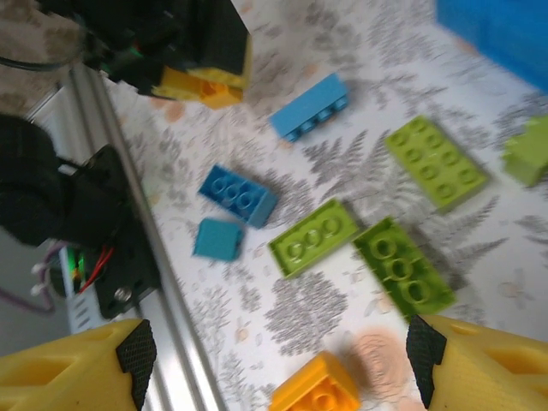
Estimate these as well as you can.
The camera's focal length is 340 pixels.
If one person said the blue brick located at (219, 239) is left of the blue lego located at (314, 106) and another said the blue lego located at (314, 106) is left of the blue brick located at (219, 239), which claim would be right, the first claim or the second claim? The first claim
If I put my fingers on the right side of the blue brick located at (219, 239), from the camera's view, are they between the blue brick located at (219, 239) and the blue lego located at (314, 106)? Yes
